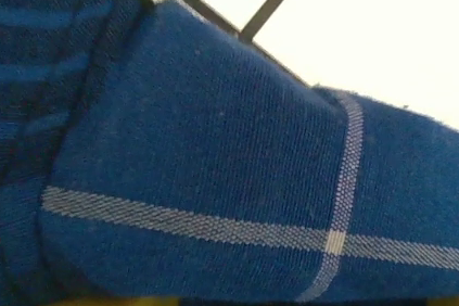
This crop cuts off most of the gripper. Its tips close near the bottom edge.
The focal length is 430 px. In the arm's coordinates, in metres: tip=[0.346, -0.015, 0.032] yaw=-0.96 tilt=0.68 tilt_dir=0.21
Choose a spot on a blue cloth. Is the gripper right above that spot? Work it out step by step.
Blue cloth: at (136, 157)
Where the gripper would land: (300, 292)
Error right in the image ~ -0.034 m
Error up in the image ~ 0.026 m
Image right, in the arm's axes = (cos(yaw), sin(yaw)) = (cos(-0.96), sin(-0.96)) = (0.574, -0.819)
Image up, in the arm's axes = (-sin(yaw), cos(yaw)) = (0.819, 0.574)
Move = error right * image right + error up * image up = -0.034 * (0.574, -0.819) + 0.026 * (0.819, 0.574) = (0.002, 0.043) m
Goal = tip + move = (0.346, -0.015) + (0.002, 0.043) = (0.348, 0.028) m
Distance to move = sqrt(0.002**2 + 0.043**2) = 0.043 m
Lined up (within 0.02 m)? 0.043 >= 0.02, so no
